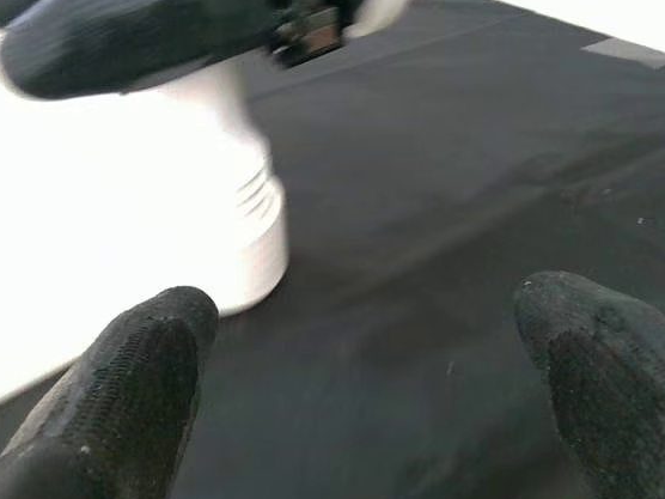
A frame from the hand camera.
I'd like the distance from the camera to the spot at pixel (609, 393). [centimetres]
7.1
camera to the spot at pixel (355, 201) distance pls
[centimetres]
30.8
Find how much deeper the spot at pixel (7, 383) is than the spot at pixel (530, 316) in this image. [centimetres]
11.0
Estimate how far from the lens the spot at pixel (286, 385) is. [centimetres]
21.4
